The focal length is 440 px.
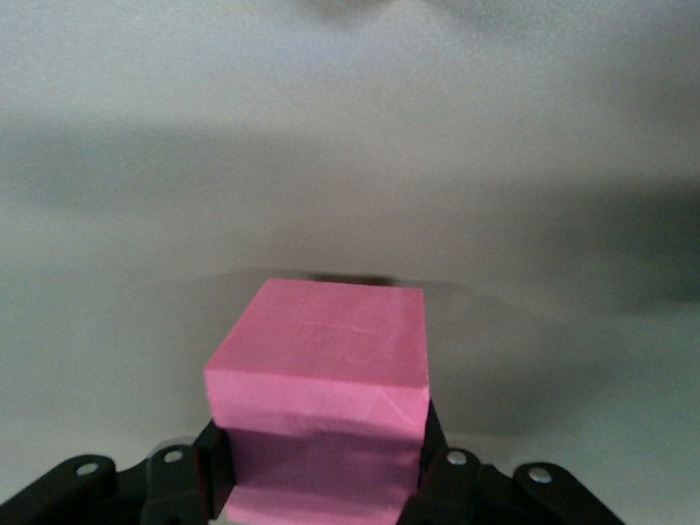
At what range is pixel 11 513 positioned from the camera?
9.2 cm

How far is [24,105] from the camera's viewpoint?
16.9cm

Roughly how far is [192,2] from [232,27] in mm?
15

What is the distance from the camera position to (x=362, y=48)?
153mm

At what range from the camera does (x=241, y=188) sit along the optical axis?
0.176 m

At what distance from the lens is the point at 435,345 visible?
0.653 ft

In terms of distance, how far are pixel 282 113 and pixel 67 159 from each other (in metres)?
0.089

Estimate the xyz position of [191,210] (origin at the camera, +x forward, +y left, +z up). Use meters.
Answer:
(0.181, 0.065, 0.021)

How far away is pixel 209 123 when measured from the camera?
167 millimetres

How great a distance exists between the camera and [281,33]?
0.503 ft

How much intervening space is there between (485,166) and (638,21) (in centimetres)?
6.6

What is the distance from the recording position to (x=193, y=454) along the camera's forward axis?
11.5 cm

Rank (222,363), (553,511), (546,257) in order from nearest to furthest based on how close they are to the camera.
(553,511) → (222,363) → (546,257)

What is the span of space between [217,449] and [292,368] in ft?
0.110

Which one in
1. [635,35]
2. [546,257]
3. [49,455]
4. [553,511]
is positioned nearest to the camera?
[553,511]

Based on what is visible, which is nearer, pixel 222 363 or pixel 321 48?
pixel 222 363

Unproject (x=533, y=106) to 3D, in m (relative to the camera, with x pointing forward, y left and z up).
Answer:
(0.157, -0.066, 0.056)

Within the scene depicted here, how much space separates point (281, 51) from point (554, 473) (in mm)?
153

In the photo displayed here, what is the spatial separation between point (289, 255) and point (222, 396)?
0.256 feet

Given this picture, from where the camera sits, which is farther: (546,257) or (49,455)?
(49,455)

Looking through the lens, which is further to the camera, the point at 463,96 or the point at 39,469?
the point at 39,469

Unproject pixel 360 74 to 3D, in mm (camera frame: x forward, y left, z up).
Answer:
(157, -4, 67)

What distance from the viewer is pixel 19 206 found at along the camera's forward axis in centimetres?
18.5
